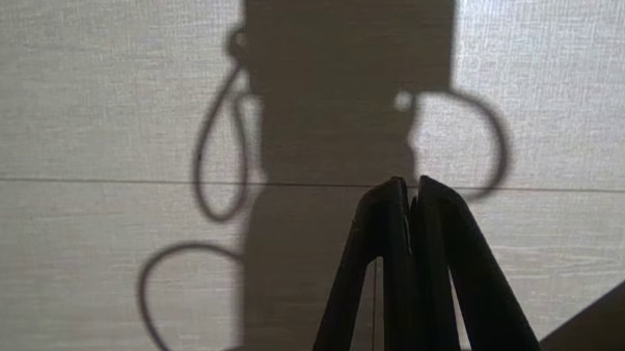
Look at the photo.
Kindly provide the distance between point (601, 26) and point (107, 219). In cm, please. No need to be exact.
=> 35 cm
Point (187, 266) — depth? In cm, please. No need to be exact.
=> 48 cm
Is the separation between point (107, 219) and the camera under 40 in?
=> Yes
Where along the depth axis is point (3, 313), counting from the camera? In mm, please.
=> 510 mm
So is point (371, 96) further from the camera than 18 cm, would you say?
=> Yes
